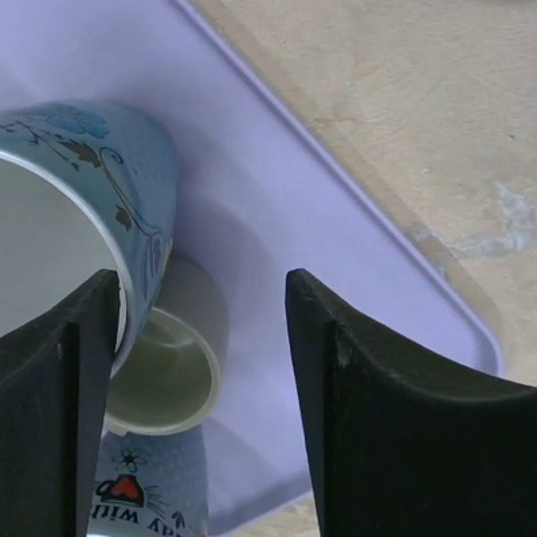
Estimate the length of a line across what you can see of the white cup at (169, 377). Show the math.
True size ≈ 7.0 cm
Edges: (142, 434), (215, 286)
Size in pixels = √((215 − 142)² + (434 − 286)²) = 165 px
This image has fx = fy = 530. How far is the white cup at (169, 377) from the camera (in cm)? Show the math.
Depth = focal length × true size / size in pixels = 530 × 7.0 / 165 = 22.5 cm
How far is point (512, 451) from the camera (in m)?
0.04
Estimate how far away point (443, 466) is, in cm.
5.5
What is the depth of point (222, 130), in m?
0.22
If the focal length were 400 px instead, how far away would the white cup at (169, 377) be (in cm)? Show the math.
Depth = focal length × true size / size in pixels = 400 × 7.0 / 165 = 17.0 cm
